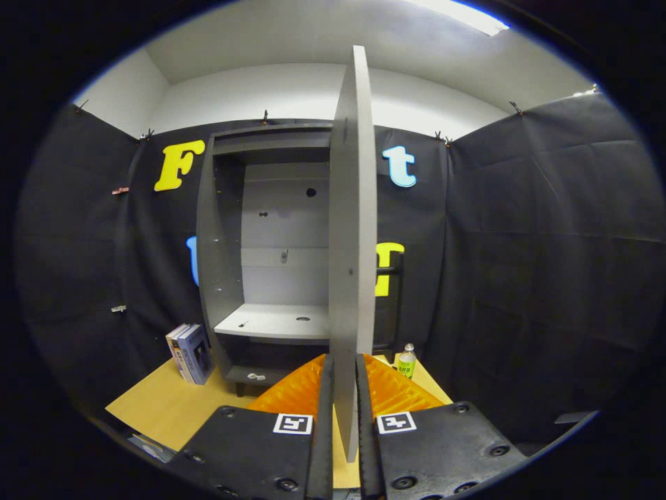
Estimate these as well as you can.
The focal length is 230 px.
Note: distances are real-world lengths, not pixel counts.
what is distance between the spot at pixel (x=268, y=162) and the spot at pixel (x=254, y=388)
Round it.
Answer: distance from the spot at pixel (x=268, y=162) to the spot at pixel (x=254, y=388) is roughly 36 inches
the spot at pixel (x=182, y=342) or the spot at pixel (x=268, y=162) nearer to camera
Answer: Looking at the spot at pixel (x=182, y=342) and the spot at pixel (x=268, y=162), the camera sits closer to the spot at pixel (x=182, y=342).
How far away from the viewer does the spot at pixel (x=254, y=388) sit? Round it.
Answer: The distance between the lens and the spot at pixel (x=254, y=388) is 24 inches.
